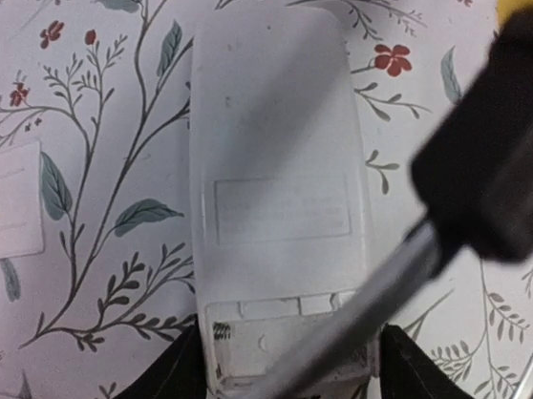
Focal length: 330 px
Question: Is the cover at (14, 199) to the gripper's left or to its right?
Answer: Left.

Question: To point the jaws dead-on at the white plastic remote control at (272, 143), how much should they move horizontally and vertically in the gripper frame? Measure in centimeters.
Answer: 0.7 cm left, then 5.5 cm up.

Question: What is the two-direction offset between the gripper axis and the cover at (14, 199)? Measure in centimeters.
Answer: 11.9 cm left, then 3.4 cm up.

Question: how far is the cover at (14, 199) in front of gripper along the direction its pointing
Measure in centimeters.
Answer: Around 2.7 cm.

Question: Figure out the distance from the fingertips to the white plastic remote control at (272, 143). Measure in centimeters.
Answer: Around 6.2 cm.

